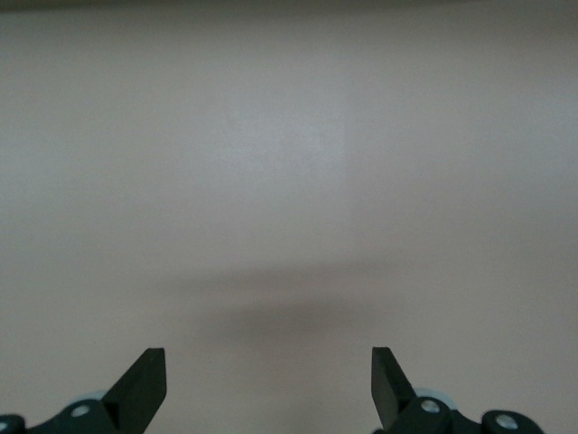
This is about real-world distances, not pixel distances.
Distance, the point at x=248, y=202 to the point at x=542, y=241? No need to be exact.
Roughly 52 centimetres.
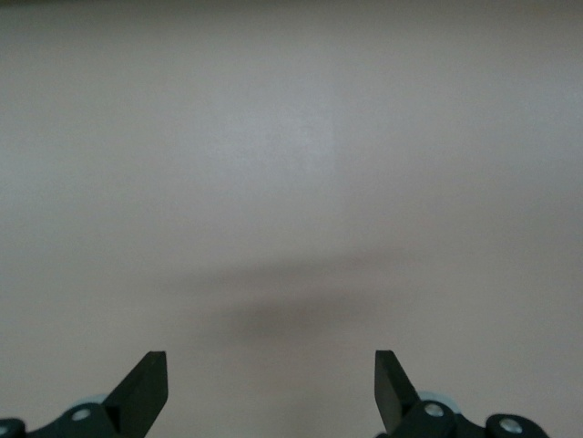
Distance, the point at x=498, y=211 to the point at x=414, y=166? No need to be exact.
Roughly 17 centimetres.
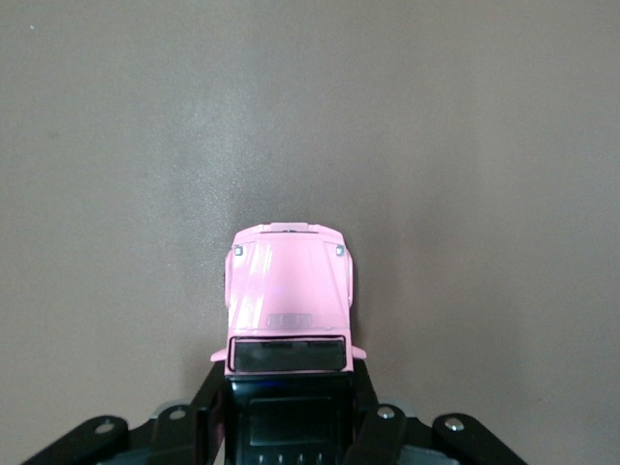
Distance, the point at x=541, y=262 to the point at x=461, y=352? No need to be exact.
Roughly 6 centimetres.
